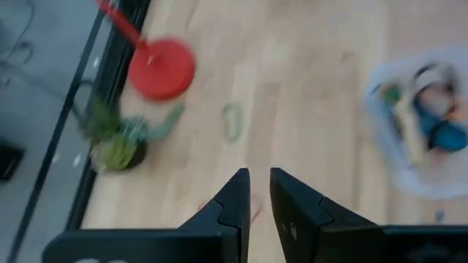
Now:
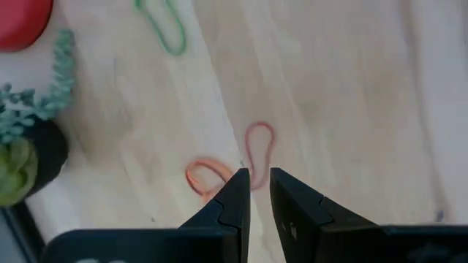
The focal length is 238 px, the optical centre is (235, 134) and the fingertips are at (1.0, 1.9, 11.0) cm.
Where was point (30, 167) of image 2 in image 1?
[128, 159]
